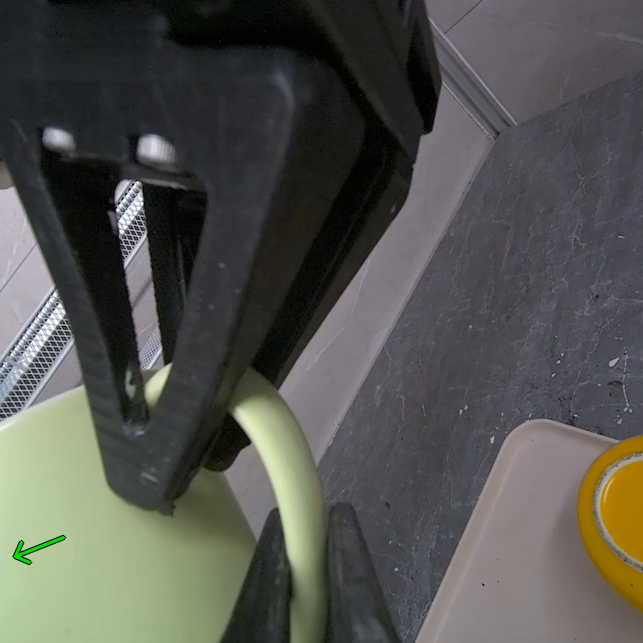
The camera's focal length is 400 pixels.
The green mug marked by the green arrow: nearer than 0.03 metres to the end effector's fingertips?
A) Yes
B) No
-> B
